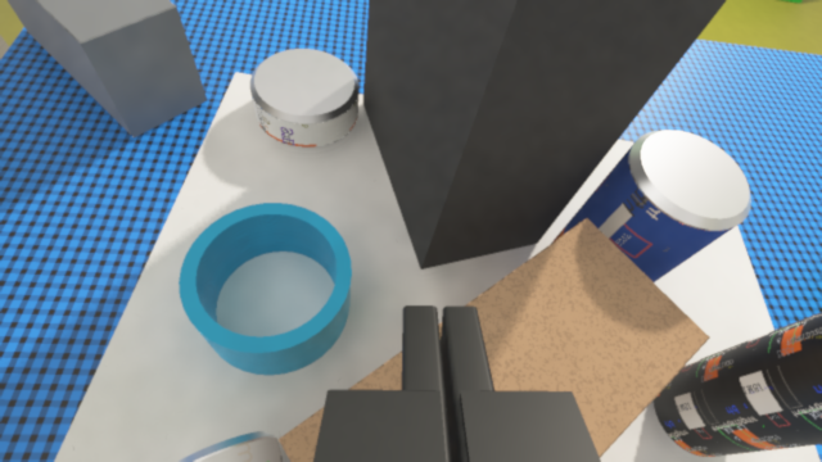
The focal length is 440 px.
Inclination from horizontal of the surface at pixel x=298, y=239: 90 degrees
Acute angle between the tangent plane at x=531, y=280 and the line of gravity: 90 degrees
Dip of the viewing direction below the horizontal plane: 58 degrees
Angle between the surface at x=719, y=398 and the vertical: 0 degrees
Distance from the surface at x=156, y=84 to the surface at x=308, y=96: 4 inches
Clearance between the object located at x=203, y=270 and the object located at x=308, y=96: 3 inches
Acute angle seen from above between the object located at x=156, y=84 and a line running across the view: 42 degrees
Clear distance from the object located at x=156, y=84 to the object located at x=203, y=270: 5 inches
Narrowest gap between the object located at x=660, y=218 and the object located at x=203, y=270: 6 inches
